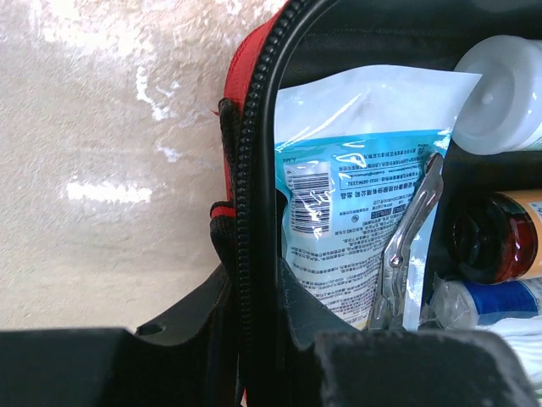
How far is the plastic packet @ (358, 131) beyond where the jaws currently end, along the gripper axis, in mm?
31
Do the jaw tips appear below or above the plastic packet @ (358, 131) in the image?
below
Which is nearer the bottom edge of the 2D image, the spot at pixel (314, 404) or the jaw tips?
the spot at pixel (314, 404)
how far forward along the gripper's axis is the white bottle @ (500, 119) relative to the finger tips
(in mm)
35
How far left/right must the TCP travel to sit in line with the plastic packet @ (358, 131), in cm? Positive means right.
4.2
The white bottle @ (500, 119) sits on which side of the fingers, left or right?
right
